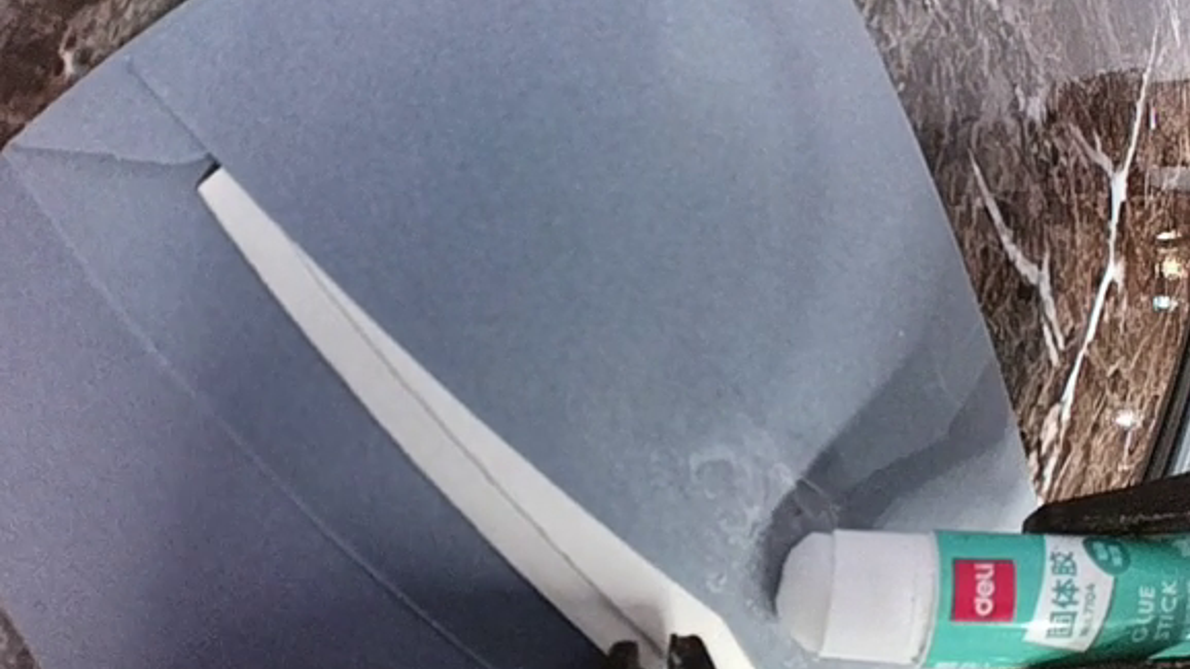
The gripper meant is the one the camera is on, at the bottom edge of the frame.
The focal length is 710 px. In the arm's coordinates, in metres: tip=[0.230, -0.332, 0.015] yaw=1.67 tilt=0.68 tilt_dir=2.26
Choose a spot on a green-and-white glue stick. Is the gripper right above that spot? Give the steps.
Green-and-white glue stick: at (939, 597)
Where the gripper would land: (651, 659)
Error right in the image ≈ 0.033 m
Error up in the image ≈ 0.009 m
Image right, in the arm's axes = (cos(yaw), sin(yaw)) = (cos(1.67), sin(1.67)) = (-0.099, 0.995)
Image up, in the arm's axes = (-sin(yaw), cos(yaw)) = (-0.995, -0.099)
Move = error right × image right + error up × image up = 0.033 × (-0.099, 0.995) + 0.009 × (-0.995, -0.099) = (-0.012, 0.032) m
New position = tip + move = (0.230, -0.332) + (-0.012, 0.032) = (0.218, -0.300) m
Length of the move = √((-0.012)² + 0.032²) = 0.034 m
Lined up (within 0.02 m)? 0.034 ≥ 0.02, so no
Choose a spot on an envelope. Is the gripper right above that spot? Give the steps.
Envelope: at (486, 276)
Where the gripper would land: (651, 659)
Error right in the image ≈ -0.022 m
Error up in the image ≈ 0.056 m
Image right, in the arm's axes = (cos(yaw), sin(yaw)) = (cos(1.67), sin(1.67)) = (-0.099, 0.995)
Image up, in the arm's axes = (-sin(yaw), cos(yaw)) = (-0.995, -0.099)
Move = error right × image right + error up × image up = -0.022 × (-0.099, 0.995) + 0.056 × (-0.995, -0.099) = (-0.054, -0.027) m
New position = tip + move = (0.230, -0.332) + (-0.054, -0.027) = (0.176, -0.359) m
Length of the move = √((-0.054)² + (-0.027)²) = 0.060 m
Lined up (within 0.02 m)? 0.060 ≥ 0.02, so no
